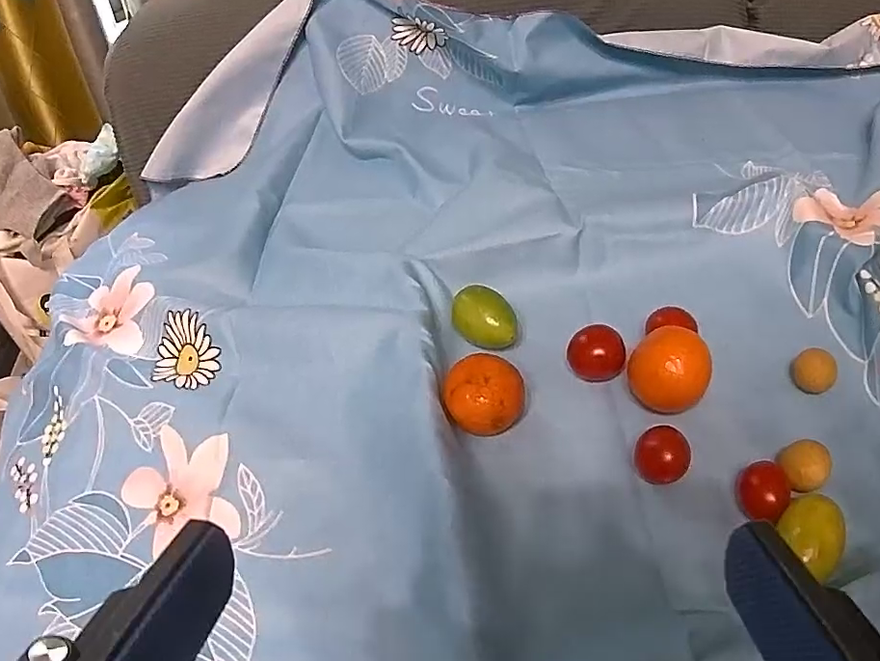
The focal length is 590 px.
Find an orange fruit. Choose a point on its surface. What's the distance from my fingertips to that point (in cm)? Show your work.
Where the fingertips would meet: at (485, 511), depth ≈ 13.1 cm
Orange fruit: at (669, 365), depth ≈ 28.6 cm
Forward = object depth − fingertip depth = 28.6 − 13.1 = 15.5 cm
Right of the fingertips ≈ 9.2 cm
Down from the fingertips ≈ -3.1 cm
Straight-line distance = √(forward² + right² + down²) = √(15.5² + 9.2² + (-3.1)²) = 18.3 cm
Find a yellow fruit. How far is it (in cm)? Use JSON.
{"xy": [809, 465], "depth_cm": 25.2}
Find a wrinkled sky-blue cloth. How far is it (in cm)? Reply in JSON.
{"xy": [466, 644], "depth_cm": 20.8}
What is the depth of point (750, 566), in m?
0.10
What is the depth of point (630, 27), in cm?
57.0
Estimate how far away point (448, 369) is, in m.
0.34
